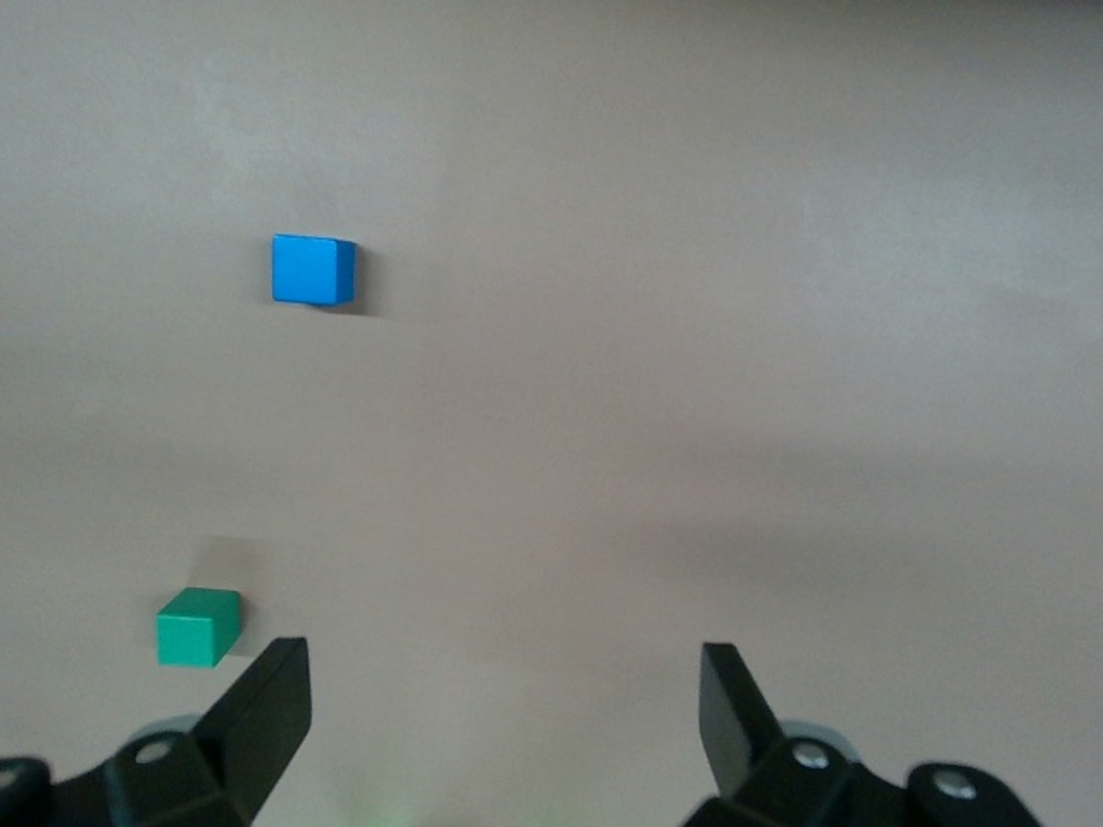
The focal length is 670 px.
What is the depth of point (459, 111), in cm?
51.7
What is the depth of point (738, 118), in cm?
52.1
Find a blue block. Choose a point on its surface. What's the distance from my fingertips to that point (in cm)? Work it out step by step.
Where the fingertips would meet: at (511, 658), depth ≈ 16.4 cm
Blue block: at (312, 267), depth ≈ 49.8 cm
Ahead = object depth - fingertip depth = 49.8 - 16.4 = 33.4 cm
Right of the fingertips ≈ -17.1 cm
Down from the fingertips ≈ -17.1 cm
Straight-line distance = √(ahead² + right² + down²) = √(33.4² + (-17.1)² + (-17.1)²) = 41.2 cm
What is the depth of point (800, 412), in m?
0.57
